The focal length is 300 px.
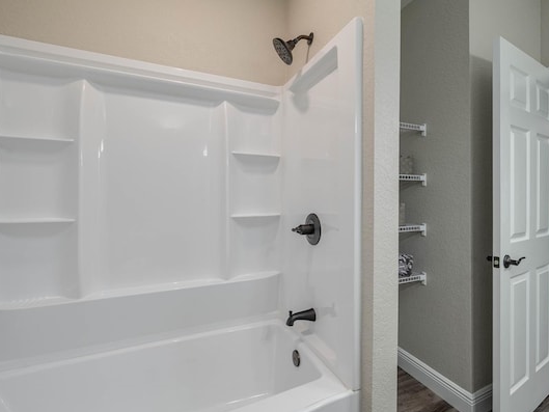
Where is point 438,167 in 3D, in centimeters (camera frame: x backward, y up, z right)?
(-191, 26, 109)

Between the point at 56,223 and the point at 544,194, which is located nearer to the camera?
the point at 56,223

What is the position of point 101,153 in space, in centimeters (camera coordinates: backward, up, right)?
(-145, 25, -81)

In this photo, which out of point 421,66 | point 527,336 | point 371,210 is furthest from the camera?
point 421,66

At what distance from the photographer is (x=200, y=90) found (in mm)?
1593

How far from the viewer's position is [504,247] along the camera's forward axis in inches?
59.0

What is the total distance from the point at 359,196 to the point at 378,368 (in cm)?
61

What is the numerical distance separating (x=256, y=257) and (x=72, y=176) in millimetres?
993

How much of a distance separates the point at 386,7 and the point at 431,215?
1398 millimetres

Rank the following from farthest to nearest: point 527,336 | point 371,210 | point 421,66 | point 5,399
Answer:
point 421,66 > point 527,336 > point 5,399 > point 371,210

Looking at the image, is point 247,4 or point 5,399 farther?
point 247,4

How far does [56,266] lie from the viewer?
141cm

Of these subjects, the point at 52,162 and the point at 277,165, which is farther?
the point at 277,165

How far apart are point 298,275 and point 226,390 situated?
0.72 meters

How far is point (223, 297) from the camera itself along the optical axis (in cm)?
167

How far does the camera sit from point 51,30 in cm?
139

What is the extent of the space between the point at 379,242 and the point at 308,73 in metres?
0.88

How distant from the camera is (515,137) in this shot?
1.58 metres

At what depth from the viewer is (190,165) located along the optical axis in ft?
5.34

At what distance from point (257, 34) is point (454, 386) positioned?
8.10 feet

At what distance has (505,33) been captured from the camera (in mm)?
1826

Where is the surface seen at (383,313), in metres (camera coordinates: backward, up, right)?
(-1.03, -0.38, 0.39)

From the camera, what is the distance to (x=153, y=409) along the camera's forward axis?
4.85 ft
